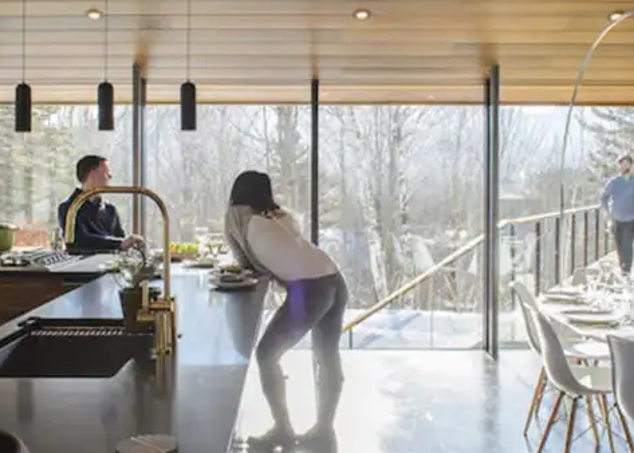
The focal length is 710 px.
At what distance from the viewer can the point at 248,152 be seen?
6.32 metres

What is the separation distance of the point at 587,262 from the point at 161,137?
13.9 ft

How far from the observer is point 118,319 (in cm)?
244

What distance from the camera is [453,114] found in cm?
630

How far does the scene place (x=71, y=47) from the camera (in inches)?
214

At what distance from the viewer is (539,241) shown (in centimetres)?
642

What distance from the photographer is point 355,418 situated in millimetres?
4393

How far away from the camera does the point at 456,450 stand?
153 inches

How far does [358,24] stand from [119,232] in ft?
7.39

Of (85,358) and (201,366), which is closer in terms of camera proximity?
(201,366)

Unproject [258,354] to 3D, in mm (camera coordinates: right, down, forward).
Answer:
(-305, 662, 3735)

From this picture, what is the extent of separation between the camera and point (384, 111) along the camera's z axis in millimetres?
6381

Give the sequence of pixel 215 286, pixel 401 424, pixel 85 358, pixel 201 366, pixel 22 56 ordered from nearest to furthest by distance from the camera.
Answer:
pixel 201 366, pixel 85 358, pixel 215 286, pixel 401 424, pixel 22 56

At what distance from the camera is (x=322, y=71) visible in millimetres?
5808

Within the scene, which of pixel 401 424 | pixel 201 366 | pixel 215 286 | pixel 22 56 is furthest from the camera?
pixel 22 56

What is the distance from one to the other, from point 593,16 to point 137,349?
3.80m

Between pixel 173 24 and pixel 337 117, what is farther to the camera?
pixel 337 117

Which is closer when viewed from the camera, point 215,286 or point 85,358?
point 85,358

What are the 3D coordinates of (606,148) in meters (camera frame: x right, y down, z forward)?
(2.71, -0.73, 6.57)

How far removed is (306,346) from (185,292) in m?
3.09

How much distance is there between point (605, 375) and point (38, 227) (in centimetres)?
479

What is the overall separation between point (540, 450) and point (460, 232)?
2779 mm

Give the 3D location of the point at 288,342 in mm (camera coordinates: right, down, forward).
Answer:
(-147, 607, 3776)
